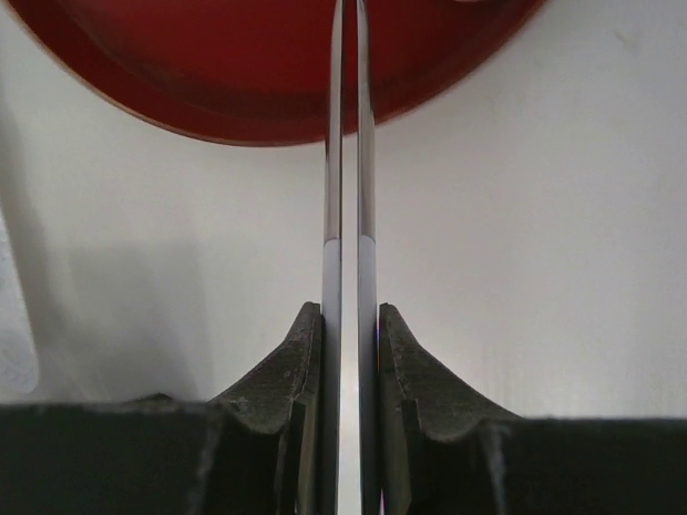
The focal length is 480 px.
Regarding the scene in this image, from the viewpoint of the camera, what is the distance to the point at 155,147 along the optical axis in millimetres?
257

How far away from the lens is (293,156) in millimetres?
242

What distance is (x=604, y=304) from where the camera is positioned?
22.8 cm

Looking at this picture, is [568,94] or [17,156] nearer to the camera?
[568,94]

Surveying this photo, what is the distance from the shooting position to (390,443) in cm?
7.7

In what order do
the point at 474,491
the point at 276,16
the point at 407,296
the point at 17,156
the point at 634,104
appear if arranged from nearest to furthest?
the point at 474,491
the point at 634,104
the point at 276,16
the point at 407,296
the point at 17,156

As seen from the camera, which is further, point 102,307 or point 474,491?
point 102,307

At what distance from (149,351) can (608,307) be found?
261 millimetres

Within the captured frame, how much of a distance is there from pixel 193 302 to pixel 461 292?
153mm

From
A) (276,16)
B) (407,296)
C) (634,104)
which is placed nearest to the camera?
(634,104)

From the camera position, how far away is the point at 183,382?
30.0cm

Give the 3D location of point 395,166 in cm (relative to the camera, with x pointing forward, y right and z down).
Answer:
(23.2, 2.5, -4.4)

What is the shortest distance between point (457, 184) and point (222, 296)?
14.4 cm

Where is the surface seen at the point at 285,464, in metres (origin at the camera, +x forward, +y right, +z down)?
(0.048, -0.006, 0.021)

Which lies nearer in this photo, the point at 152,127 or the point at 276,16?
the point at 276,16

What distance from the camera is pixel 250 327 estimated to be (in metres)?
0.28

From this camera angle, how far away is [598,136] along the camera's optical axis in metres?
0.21

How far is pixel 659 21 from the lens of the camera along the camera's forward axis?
0.19m

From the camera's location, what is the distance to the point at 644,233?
21.5 centimetres

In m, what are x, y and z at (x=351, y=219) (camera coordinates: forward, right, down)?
(0.244, 0.004, -0.019)

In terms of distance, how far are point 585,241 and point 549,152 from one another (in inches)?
1.83

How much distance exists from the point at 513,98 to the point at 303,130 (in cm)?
9.6
